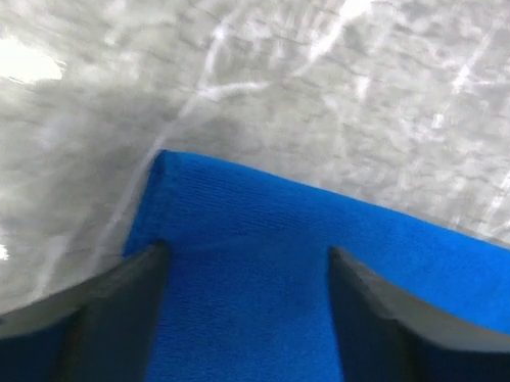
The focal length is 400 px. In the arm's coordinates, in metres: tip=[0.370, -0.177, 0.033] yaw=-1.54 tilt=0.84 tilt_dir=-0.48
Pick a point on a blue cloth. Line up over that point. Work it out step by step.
Blue cloth: pixel (244, 374)
Going straight down, the gripper lands at: (229, 244)
Gap right in the image ≈ 0.007 m
Gap up in the image ≈ -0.061 m
Image right, in the arm's axes = (cos(yaw), sin(yaw)) = (cos(-1.54), sin(-1.54)) = (0.031, -1.000)
Image up, in the arm's axes = (-sin(yaw), cos(yaw)) = (1.000, 0.031)
Move = gap right × image right + gap up × image up = 0.007 × (0.031, -1.000) + (-0.061) × (1.000, 0.031) = (-0.061, -0.009) m
Target = tip + move = (0.370, -0.177) + (-0.061, -0.009) = (0.309, -0.186) m
Distance to move = √((-0.061)² + (-0.009)²) = 0.062 m
Lined up to begin with (within 0.02 m)? 0.062 ≥ 0.02, so no
